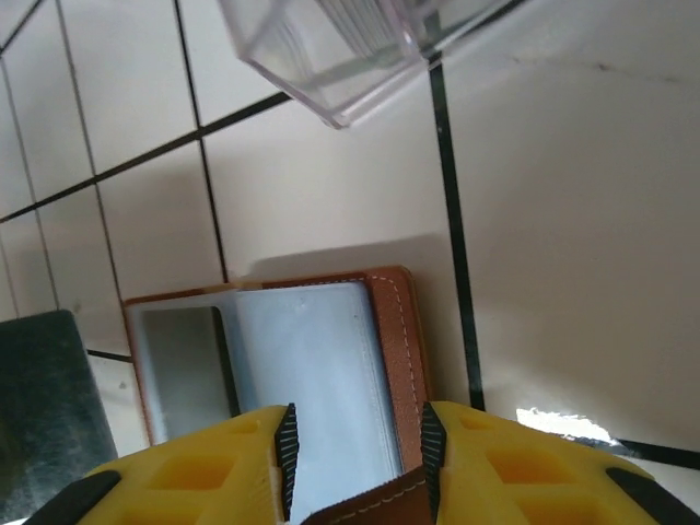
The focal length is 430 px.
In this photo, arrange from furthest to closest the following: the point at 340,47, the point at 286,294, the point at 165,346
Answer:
the point at 165,346, the point at 286,294, the point at 340,47

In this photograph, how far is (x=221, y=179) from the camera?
0.163 m

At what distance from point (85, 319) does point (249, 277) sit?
171 mm

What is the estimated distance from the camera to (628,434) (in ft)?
0.305

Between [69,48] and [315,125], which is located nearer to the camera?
[315,125]

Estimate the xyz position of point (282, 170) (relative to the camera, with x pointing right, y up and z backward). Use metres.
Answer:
(-0.022, 0.032, -0.142)

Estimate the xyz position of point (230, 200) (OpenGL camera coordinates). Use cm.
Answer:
(-4.5, 2.5, -16.2)

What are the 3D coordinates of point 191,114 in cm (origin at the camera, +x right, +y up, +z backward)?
(-6.1, 5.9, -16.7)

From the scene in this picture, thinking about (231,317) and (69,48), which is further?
(69,48)

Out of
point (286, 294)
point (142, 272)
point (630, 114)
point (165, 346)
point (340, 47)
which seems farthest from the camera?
point (142, 272)

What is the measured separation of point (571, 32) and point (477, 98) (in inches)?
0.87

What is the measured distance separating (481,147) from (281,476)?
3.34 inches

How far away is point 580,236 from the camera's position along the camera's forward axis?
0.303ft

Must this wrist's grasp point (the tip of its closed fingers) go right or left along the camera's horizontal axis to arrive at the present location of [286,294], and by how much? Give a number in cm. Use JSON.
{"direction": "left", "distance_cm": 2.3}

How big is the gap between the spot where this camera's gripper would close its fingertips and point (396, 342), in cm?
3.0

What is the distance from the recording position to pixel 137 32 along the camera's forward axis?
0.591 ft

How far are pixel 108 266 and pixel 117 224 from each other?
30 millimetres

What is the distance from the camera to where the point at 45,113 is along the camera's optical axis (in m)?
0.253

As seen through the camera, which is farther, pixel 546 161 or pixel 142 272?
pixel 142 272

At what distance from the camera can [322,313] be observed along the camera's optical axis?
0.439 feet

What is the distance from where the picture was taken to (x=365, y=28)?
11.5 centimetres

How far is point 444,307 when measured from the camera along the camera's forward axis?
11.5 cm

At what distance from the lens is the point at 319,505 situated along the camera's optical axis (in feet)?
0.505

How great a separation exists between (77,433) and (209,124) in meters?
0.112

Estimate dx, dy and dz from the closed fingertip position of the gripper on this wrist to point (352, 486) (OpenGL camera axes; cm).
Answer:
(-0.1, -3.8, -4.8)

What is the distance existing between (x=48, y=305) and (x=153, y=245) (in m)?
0.169

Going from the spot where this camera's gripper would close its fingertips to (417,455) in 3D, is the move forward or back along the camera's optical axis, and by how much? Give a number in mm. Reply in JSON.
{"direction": "forward", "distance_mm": 28}
